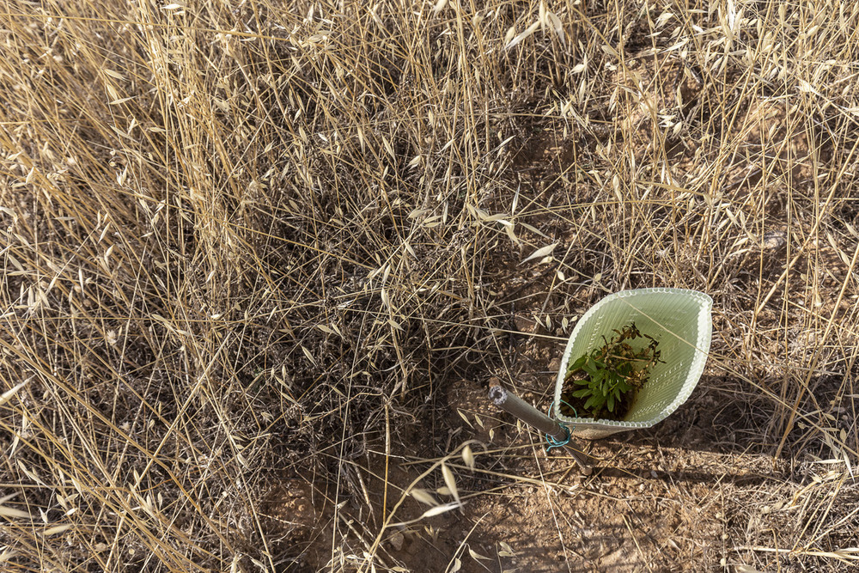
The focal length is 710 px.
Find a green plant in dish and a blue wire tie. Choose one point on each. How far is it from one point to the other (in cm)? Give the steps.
Green plant in dish: at (609, 375), depth ≈ 93.4 cm
Blue wire tie: at (565, 429), depth ≈ 91.8 cm
Gap across the image ≈ 9.0 cm
Depth gap = 93.4 - 91.8 = 1.6 cm
Total distance = sqrt(gap across the image^2 + depth gap^2) = sqrt(9.0^2 + 1.6^2) = 9.1 cm
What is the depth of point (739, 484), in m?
0.975
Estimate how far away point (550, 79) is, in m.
1.224
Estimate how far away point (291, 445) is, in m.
1.021
